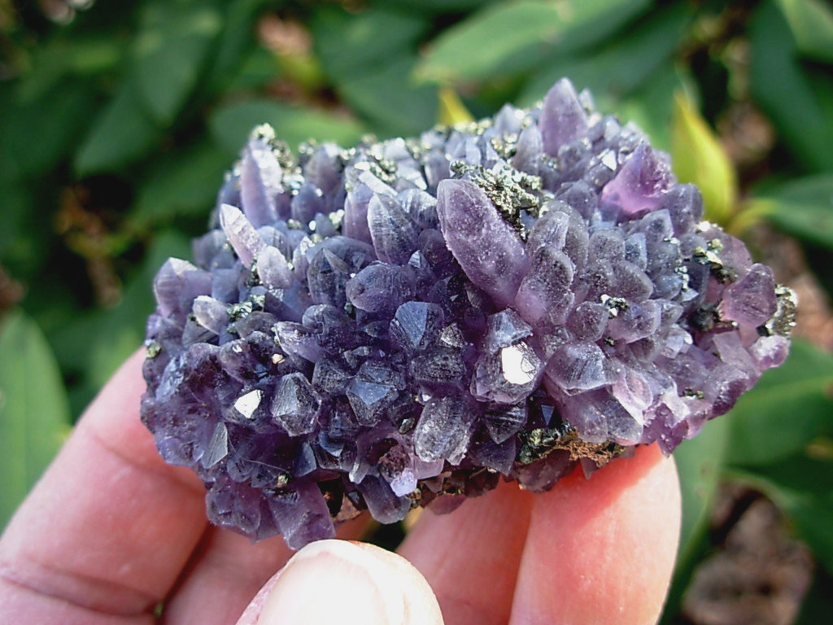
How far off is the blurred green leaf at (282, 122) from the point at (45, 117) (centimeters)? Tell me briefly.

Roughly 9.8 cm.

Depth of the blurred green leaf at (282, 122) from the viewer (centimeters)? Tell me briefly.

41.0 cm from the camera.

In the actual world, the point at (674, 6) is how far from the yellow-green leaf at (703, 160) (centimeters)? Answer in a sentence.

It comes to 7.7 cm.

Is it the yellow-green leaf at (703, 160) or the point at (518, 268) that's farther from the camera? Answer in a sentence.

My answer is the yellow-green leaf at (703, 160).

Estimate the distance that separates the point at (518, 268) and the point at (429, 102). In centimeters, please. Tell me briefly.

roughly 14.2 cm

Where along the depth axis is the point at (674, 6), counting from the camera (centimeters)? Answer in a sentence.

It's 40.8 cm away.

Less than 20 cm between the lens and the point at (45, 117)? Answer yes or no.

no

